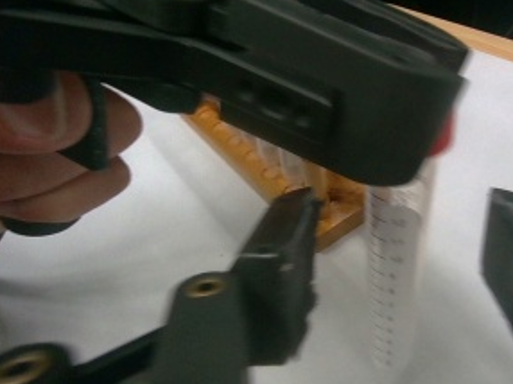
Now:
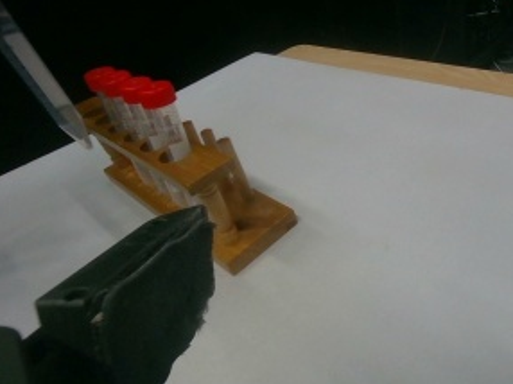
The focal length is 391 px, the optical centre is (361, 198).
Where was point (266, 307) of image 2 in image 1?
[355, 297]
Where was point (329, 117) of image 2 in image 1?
hidden
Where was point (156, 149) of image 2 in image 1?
hidden
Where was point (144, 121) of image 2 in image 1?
hidden
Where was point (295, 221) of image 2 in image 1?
hidden
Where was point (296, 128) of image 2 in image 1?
hidden
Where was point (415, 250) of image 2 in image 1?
out of view
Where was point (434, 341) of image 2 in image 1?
out of view
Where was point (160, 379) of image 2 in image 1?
on the gripper
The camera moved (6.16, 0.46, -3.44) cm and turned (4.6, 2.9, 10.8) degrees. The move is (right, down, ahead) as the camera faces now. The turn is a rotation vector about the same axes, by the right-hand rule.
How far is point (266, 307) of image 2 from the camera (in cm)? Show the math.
In image 1: (355, 297)
Lens distortion: small
Without the rotation = (355, 297) rotated by (-4.6, -2.9, -10.8) degrees = (357, 332)
Parallax in x = 357 - 266 = 91 px
Pixels from centre = 357 - 361 = -4 px
Depth = (focal length * move right - pixels from centre * move ahead) / parallax = (391 * 6.16 - (-4) * (-3.44)) / 91 = (2408.56 - 13.76) / 91 = 2394.8 / 91 = 26.3 cm
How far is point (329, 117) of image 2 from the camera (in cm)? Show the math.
In image 1: hidden, so can't triangulate
Depth ~ 45.3 cm
